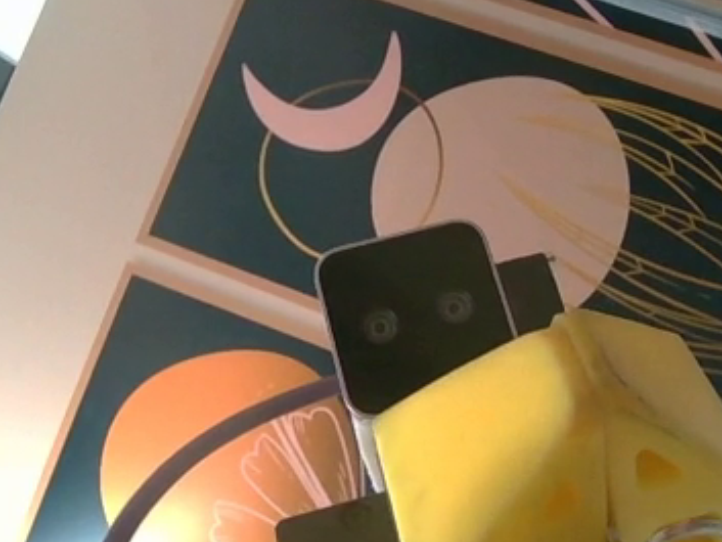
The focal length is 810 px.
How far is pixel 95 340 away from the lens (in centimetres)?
82.6

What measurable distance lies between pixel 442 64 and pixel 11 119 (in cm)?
45.1

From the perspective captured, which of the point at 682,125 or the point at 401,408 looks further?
the point at 682,125

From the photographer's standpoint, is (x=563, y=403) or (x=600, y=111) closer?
(x=563, y=403)

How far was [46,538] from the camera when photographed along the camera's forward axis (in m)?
0.809

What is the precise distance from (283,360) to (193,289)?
116mm

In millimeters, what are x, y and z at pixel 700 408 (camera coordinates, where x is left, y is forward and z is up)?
(-44, 101, -18)

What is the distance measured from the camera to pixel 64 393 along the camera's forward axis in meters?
0.824

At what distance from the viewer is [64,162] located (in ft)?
2.816

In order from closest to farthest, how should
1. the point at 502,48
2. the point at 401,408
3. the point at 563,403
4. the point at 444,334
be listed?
the point at 563,403 → the point at 401,408 → the point at 444,334 → the point at 502,48

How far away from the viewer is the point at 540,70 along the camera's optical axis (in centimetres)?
78.8

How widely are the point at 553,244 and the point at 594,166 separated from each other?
0.280 ft

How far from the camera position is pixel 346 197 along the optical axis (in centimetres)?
80.6

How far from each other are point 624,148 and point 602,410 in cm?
72.5

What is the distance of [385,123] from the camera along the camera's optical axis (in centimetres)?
80.9

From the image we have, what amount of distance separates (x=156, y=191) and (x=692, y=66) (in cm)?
54.2

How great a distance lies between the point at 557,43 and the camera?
788 mm

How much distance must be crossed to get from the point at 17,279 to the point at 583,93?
0.596 metres

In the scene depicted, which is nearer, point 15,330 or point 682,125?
point 682,125

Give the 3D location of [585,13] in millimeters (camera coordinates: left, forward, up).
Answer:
(-222, 786, 253)

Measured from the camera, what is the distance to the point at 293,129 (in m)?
0.824

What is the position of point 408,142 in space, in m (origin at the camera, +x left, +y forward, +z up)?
(-0.048, 0.803, 0.127)

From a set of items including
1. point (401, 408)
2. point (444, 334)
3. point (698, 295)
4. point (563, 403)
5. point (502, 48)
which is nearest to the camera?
point (563, 403)
